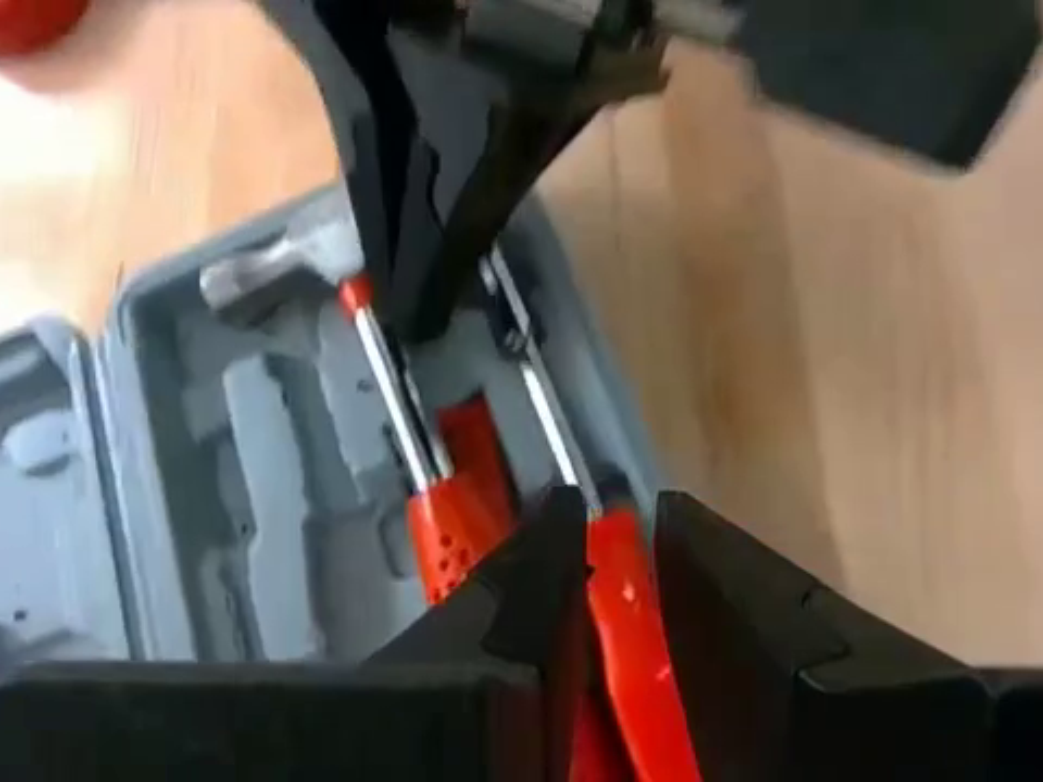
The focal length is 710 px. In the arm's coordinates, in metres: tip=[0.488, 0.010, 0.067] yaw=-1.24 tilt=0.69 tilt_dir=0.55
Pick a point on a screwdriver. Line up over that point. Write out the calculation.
Screwdriver: at (622, 596)
Going straight down, the gripper lands at: (638, 549)
Gap right in the picture ≈ -0.004 m
Gap up in the picture ≈ -0.010 m
Picture right, in the arm's axes = (cos(yaw), sin(yaw)) = (cos(-1.24), sin(-1.24)) = (0.325, -0.946)
Picture up, in the arm's axes = (-sin(yaw), cos(yaw)) = (0.946, 0.325)
Move = gap right · picture right + gap up · picture up = -0.004 · (0.325, -0.946) + (-0.010) · (0.946, 0.325) = (-0.011, 0.001) m
Target = tip + move = (0.488, 0.010) + (-0.011, 0.001) = (0.477, 0.011) m
Distance to move = √((-0.011)² + 0.001²) = 0.011 m
Lined up before the move (within 0.02 m)? 0.011 < 0.02, so yes
